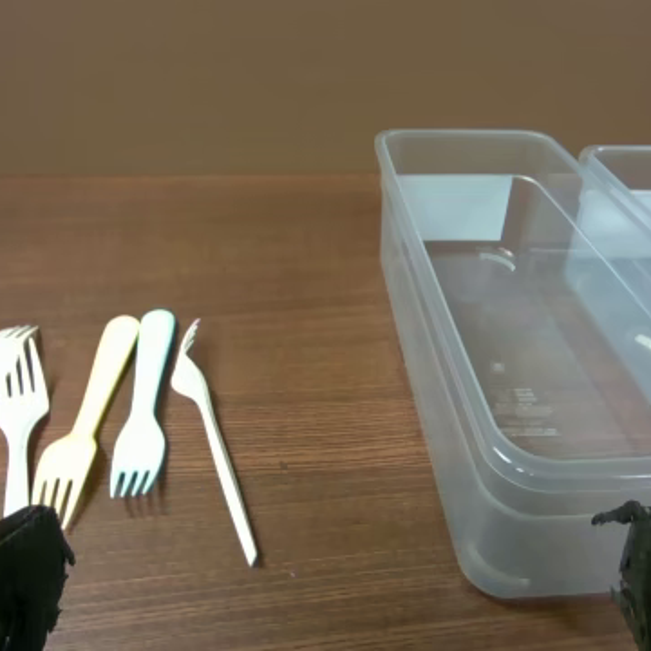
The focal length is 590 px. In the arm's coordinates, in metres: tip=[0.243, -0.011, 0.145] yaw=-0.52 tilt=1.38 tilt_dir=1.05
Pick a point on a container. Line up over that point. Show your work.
Container: pixel (592, 407)
Where the gripper would land: below the picture
Error right in the picture ≈ 0.150 m
Error up in the picture ≈ 0.192 m
Picture right, in the arm's axes = (cos(yaw), sin(yaw)) = (cos(-0.52), sin(-0.52)) = (0.868, -0.497)
Picture up, in the arm's axes = (-sin(yaw), cos(yaw)) = (0.497, 0.868)
Move = error right × picture right + error up × picture up = 0.150 × (0.868, -0.497) + 0.192 × (0.497, 0.868) = (0.226, 0.092) m
Goal = tip + move = (0.243, -0.011) + (0.226, 0.092) = (0.469, 0.081) m
Length of the move = √(0.226² + 0.092²) = 0.244 m
Lined up before the move (within 0.02 m)? 0.244 ≥ 0.02, so no
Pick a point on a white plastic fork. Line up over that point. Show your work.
White plastic fork: pixel (138, 452)
Where the gripper would land: below the picture
Error right in the picture ≈ -0.101 m
Error up in the picture ≈ 0.144 m
Picture right, in the arm's axes = (cos(yaw), sin(yaw)) = (cos(-0.52), sin(-0.52)) = (0.868, -0.497)
Picture up, in the arm's axes = (-sin(yaw), cos(yaw)) = (0.497, 0.868)
Move = error right × picture right + error up × picture up = -0.101 × (0.868, -0.497) + 0.144 × (0.497, 0.868) = (-0.016, 0.175) m
Goal = tip + move = (0.243, -0.011) + (-0.016, 0.175) = (0.227, 0.164) m
Length of the move = √((-0.016)² + 0.175²) = 0.176 m
Lined up before the move (within 0.02 m)? 0.176 ≥ 0.02, so no
